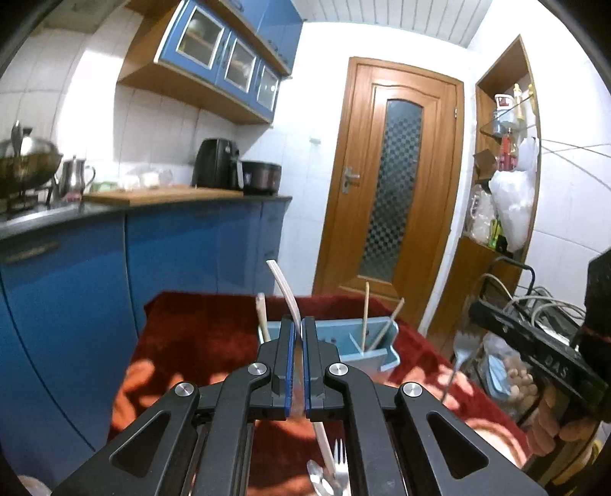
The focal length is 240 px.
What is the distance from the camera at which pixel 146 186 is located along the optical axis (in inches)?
27.59

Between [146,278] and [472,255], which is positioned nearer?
[146,278]

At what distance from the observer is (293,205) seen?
162.0 cm

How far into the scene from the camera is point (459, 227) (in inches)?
50.60

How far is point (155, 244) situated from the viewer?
0.609 m

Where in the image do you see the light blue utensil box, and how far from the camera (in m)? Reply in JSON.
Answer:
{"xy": [376, 353], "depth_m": 0.248}

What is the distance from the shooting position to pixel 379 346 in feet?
1.070

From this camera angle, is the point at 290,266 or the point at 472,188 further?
the point at 290,266

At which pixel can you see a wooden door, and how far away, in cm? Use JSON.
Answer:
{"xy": [390, 190], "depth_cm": 142.1}

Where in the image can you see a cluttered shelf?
(504, 182)

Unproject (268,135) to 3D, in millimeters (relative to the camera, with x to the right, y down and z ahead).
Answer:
(-232, -913, 1529)

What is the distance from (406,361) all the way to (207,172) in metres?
1.176

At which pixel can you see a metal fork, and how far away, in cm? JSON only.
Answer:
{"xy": [460, 357], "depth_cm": 14.6}

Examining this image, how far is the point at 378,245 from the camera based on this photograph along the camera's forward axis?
1.535 metres

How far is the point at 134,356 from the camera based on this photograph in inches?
11.13

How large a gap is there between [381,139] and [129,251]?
1.507 meters

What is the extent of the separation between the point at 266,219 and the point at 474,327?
1.303m

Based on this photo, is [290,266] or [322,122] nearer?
[322,122]

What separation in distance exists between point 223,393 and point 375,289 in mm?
1647

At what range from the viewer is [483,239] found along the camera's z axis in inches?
40.12

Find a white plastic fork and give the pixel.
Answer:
(288, 295)

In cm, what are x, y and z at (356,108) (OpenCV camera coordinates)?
(37.9, -103.4, 132.0)

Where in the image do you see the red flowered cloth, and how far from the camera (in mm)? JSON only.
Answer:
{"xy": [199, 336], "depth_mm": 374}
